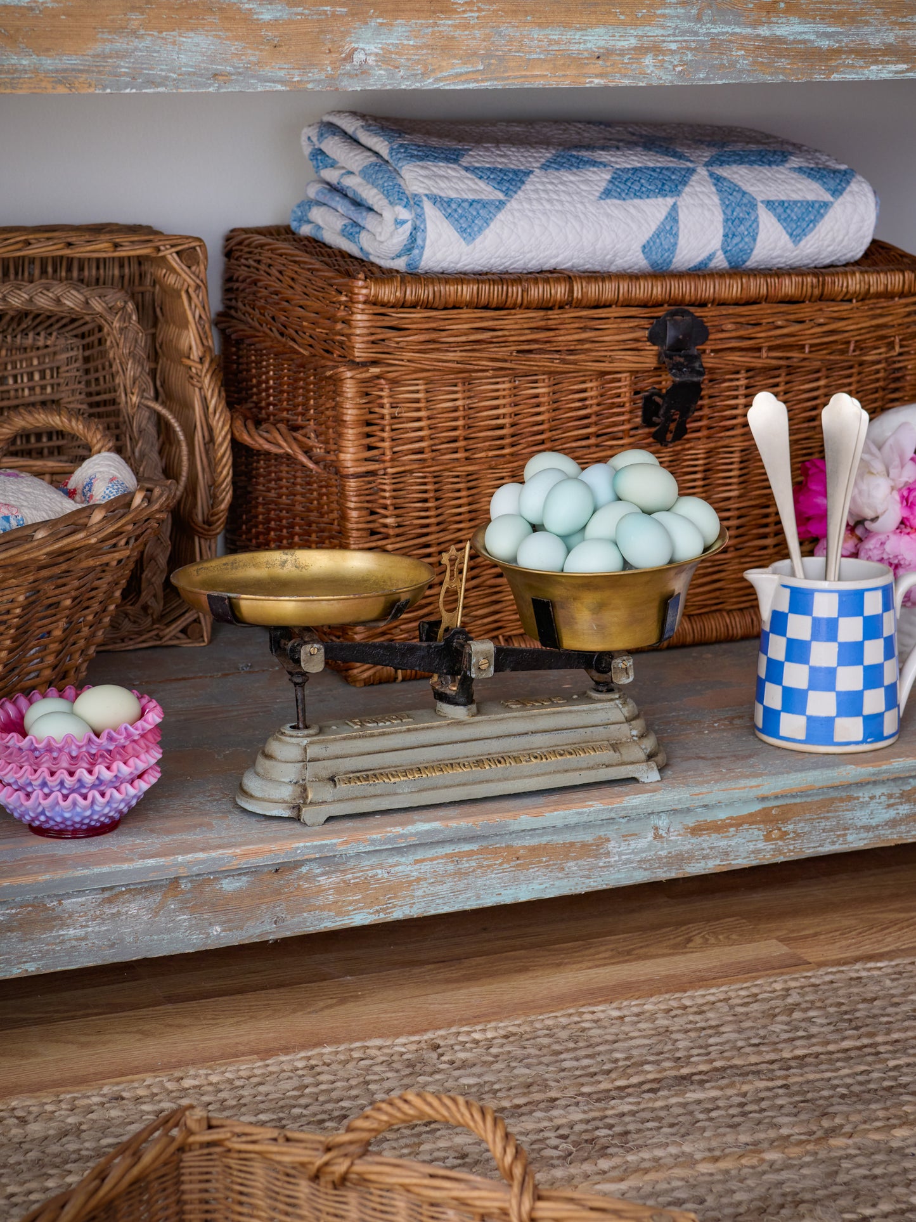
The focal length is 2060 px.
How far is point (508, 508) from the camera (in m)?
1.87
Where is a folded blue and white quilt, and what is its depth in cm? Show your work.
Position in the image: (575, 195)
Edge pixels: (307, 189), (873, 209)
Size in the image = √((873 - 307)² + (209 - 189)²) = 566 px
Physical size ≈ 58.0 cm
Depth = focal length · physical size / size in the image = 2060 · 58.0 / 566 = 211.1 cm
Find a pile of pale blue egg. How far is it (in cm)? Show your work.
Position in the image: (596, 516)
Edge pixels: (491, 516), (716, 516)
Size in the image = 716 - 491 = 225 px
Physical size ≈ 19.9 cm
Depth = focal length · physical size / size in the image = 2060 · 19.9 / 225 = 182.2 cm
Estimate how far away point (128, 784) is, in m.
1.74
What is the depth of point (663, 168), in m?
2.14
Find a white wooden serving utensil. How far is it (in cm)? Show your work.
Position in the image: (777, 463)
Edge pixels: (762, 392), (801, 578)
Size in the image = √((801 - 762)² + (578 - 392)²) = 190 px
Physical size ≈ 17.8 cm
Depth = focal length · physical size / size in the image = 2060 · 17.8 / 190 = 193.0 cm
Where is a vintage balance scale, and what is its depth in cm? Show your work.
Position in the image: (456, 669)
Edge pixels: (182, 595), (627, 678)
Size in the image = √((627 - 182)² + (678 - 595)²) = 453 px
Physical size ≈ 40.2 cm
Depth = focal length · physical size / size in the image = 2060 · 40.2 / 453 = 182.8 cm
